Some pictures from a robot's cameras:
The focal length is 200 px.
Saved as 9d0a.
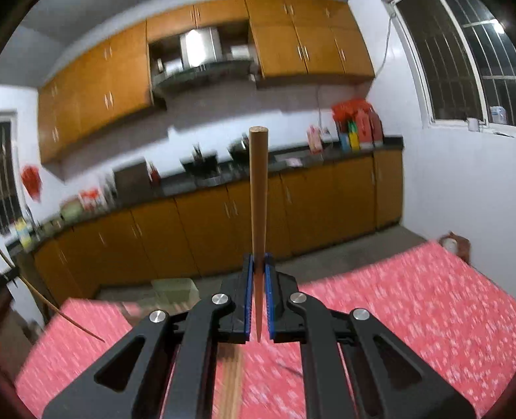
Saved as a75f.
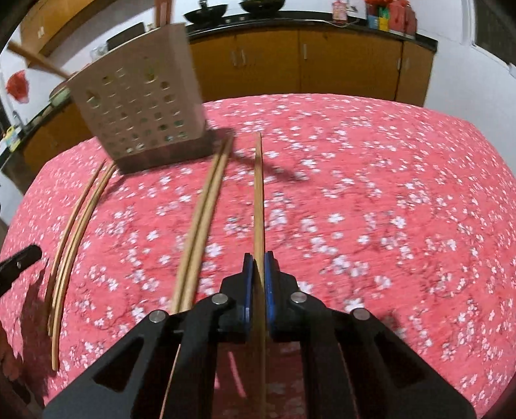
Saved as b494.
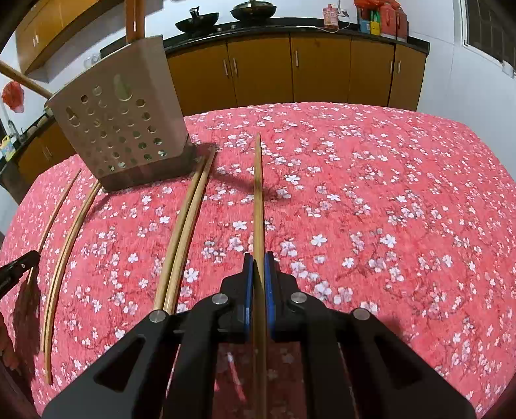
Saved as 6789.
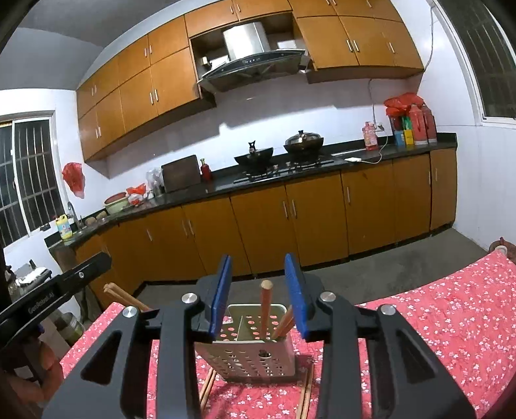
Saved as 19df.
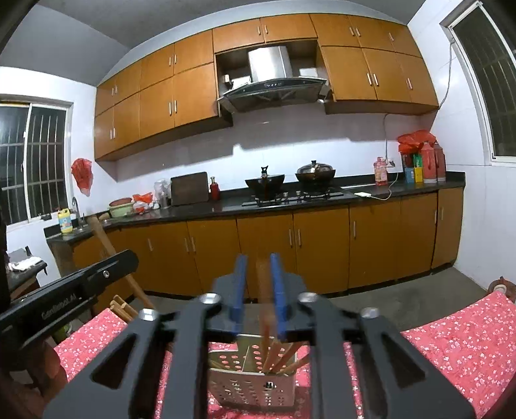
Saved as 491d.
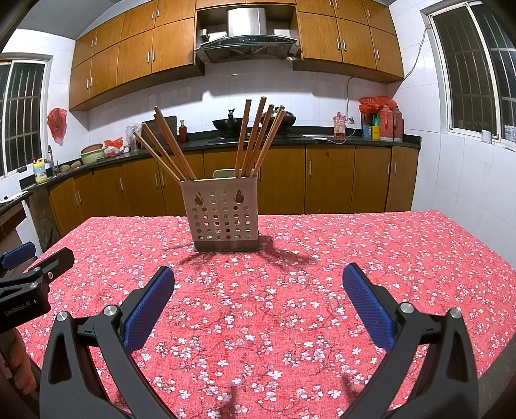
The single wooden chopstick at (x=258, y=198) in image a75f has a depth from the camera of 0.16 m.
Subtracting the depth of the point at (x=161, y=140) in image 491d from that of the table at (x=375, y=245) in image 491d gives -1.46 m.
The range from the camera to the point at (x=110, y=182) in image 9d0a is 1.68 m.
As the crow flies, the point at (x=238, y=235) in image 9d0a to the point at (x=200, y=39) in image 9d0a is 1.69 m.
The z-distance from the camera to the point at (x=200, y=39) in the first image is 1.22 m.
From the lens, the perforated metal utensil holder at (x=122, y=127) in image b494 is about 0.15 m away.
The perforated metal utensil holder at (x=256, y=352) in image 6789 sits 0.20 m from the camera.
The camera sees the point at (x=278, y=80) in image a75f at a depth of 1.12 m.
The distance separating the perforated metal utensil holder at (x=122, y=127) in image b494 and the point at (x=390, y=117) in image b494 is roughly 0.37 m.
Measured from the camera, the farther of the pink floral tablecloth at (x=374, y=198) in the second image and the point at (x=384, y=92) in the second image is the point at (x=384, y=92) in the second image.
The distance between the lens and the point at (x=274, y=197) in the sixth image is 1.56 m.
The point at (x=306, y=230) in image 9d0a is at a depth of 1.53 m.
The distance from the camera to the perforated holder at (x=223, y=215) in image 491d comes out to 0.35 m.
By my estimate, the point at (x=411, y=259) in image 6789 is 1.17 m from the camera.
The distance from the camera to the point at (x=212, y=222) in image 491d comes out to 0.36 m.
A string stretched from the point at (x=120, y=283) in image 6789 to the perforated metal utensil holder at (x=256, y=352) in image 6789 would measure 1.78 m.
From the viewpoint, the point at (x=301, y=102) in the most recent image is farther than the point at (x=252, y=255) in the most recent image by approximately 1.43 m.
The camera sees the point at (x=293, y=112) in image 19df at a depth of 1.72 m.
